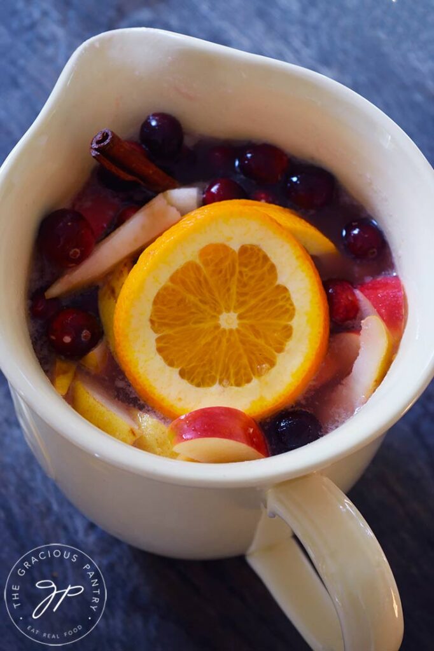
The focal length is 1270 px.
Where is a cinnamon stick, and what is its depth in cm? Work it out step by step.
Pixel: (129, 162)
Endpoints: (92, 139), (170, 189)
Apparent span = √((170 - 92)² + (189 - 139)²) = 93 px
Physical span ≈ 3.1 cm
Depth = focal length · physical span / apparent span = 1270 · 3.1 / 93 = 42.3 cm
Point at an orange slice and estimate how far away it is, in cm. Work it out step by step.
Pixel: (221, 315)
Endpoints: (130, 379), (307, 254)
Apparent span = √((307 - 130)² + (379 - 254)²) = 217 px
Physical span ≈ 6.9 cm
Depth = focal length · physical span / apparent span = 1270 · 6.9 / 217 = 40.4 cm
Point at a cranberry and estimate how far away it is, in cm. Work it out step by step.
Pixel: (291, 430)
Endpoints: (266, 437), (319, 423)
Apparent span = √((319 - 266)² + (437 - 423)²) = 55 px
Physical span ≈ 1.7 cm
Depth = focal length · physical span / apparent span = 1270 · 1.7 / 55 = 39.3 cm
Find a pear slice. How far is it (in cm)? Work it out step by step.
Pixel: (127, 239)
Endpoints: (46, 297), (195, 187)
Apparent span = √((195 - 46)² + (297 - 187)²) = 185 px
Physical span ≈ 6.2 cm
Depth = focal length · physical span / apparent span = 1270 · 6.2 / 185 = 42.6 cm
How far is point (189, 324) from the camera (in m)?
0.404
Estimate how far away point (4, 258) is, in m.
0.380
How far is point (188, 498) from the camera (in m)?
0.359
